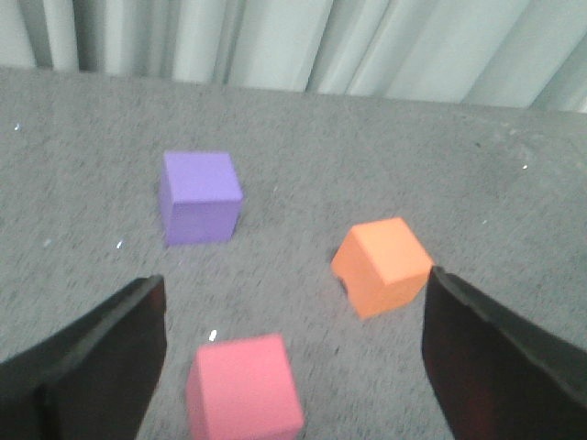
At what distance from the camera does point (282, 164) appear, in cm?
About 54 cm from the camera.
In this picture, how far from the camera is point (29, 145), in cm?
I'd estimate 45 cm.
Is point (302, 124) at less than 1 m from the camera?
Yep.
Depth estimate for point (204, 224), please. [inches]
The camera is 16 in from point (204, 224).
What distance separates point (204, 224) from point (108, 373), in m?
They're about 0.33 m apart.
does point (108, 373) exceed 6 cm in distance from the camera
Yep.
